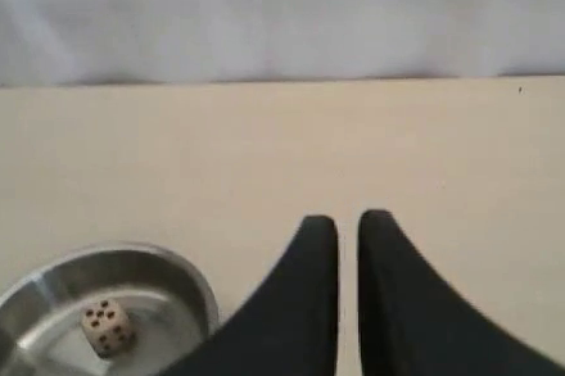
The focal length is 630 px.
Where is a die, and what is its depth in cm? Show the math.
Location: (105, 322)
Opposite edges: (96, 304), (120, 352)
Span in pixels = √((120 − 96)² + (352 − 304)²) = 54 px
Real span ≈ 4.0 cm
Distance = focal length × real span / span in pixels = 630 × 4.0 / 54 = 46.7 cm
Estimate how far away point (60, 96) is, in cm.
71.1
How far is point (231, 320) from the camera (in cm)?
8.1
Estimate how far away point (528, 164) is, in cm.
58.6
